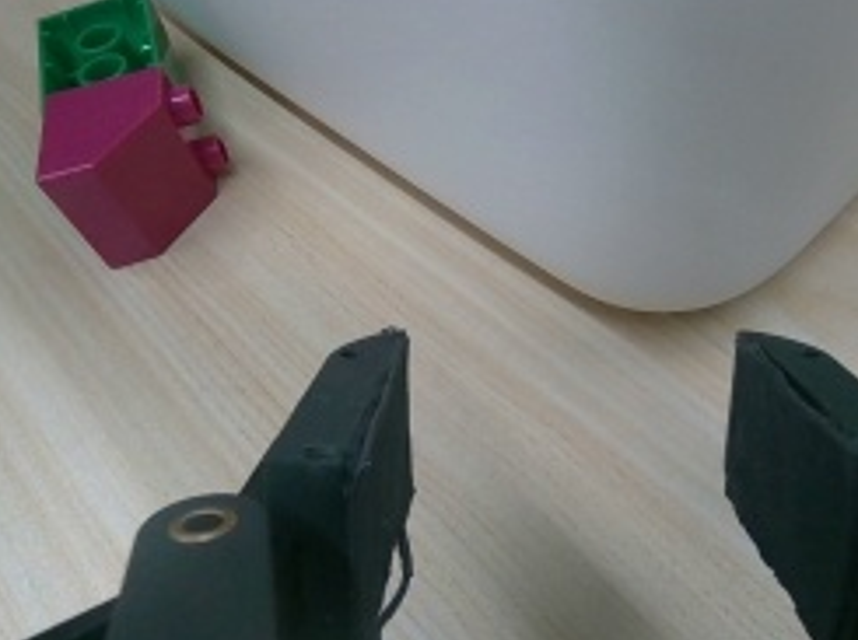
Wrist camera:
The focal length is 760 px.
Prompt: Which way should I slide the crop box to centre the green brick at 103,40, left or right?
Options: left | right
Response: left

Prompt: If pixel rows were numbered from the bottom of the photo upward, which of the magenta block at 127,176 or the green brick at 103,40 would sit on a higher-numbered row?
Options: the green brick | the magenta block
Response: the green brick

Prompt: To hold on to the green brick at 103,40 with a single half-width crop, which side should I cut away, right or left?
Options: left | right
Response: right

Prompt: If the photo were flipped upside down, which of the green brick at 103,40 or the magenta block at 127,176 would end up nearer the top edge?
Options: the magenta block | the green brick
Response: the magenta block

